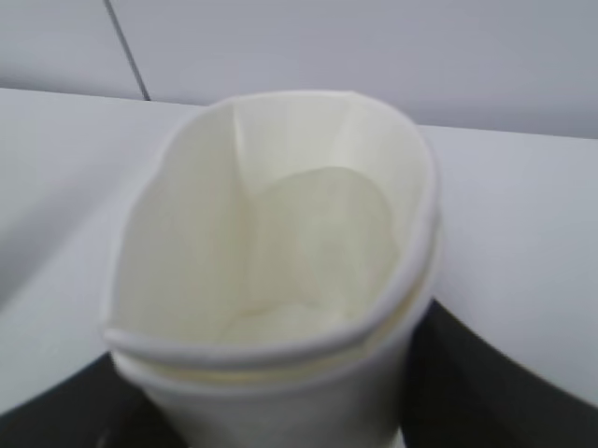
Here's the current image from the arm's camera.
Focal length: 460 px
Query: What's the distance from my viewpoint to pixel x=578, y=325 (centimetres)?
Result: 20.0 centimetres
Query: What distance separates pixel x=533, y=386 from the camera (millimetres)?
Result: 68 millimetres
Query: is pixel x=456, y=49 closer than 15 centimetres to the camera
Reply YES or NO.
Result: NO
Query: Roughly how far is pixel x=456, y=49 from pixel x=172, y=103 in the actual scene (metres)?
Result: 0.262 metres
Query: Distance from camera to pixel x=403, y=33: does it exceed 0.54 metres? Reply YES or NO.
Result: NO
